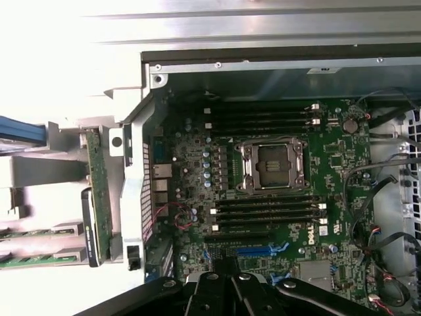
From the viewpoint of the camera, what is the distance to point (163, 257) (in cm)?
27.4

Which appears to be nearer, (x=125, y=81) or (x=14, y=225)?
(x=125, y=81)

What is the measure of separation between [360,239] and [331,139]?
0.474 ft

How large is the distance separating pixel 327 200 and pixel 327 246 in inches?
2.55

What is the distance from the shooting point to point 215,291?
0.093m

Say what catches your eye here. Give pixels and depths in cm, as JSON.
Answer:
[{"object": "processor socket", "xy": [273, 165], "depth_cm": 36.0}, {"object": "motherboard", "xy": [190, 165], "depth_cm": 36.0}]

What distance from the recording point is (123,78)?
212mm

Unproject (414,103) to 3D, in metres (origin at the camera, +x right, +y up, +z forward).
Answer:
(0.282, 0.080, 0.353)

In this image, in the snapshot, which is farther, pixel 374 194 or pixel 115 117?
pixel 374 194

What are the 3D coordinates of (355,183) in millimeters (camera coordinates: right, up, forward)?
(203, -32, 360)

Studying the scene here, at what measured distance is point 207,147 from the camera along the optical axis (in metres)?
0.361

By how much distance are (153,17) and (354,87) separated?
299 millimetres

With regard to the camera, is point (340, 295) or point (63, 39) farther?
point (63, 39)

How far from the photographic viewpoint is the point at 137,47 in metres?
0.385

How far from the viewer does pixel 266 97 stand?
35.0 centimetres

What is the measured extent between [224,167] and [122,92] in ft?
0.593

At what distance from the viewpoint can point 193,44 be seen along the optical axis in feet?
1.265

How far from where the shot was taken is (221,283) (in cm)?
10.0
